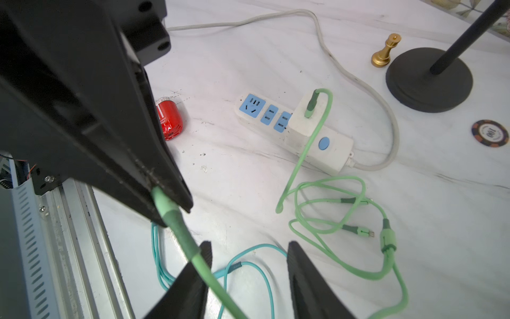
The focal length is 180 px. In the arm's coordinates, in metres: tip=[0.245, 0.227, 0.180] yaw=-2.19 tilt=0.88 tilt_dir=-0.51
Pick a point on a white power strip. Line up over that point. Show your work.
White power strip: at (270, 118)
Where the gripper would land: (264, 243)
Offset right in the picture ≈ 0.013 m
Offset up in the picture ≈ 0.166 m
Picture right, in the arm's axes = (cos(yaw), sin(yaw)) = (cos(-2.19), sin(-2.19)) = (-0.580, -0.814)
Picture up, in the arm's axes = (-sin(yaw), cos(yaw)) = (0.814, -0.580)
Move = offset right × picture right + offset up × picture up = 0.013 × (-0.580, -0.814) + 0.166 × (0.814, -0.580) = (0.128, -0.107) m
New position = tip + move = (0.245, 0.227) + (0.128, -0.107) = (0.373, 0.120) m
Length of the move = √(0.128² + (-0.107)²) = 0.167 m
Already lined up (within 0.02 m)? 0.167 ≥ 0.02, so no
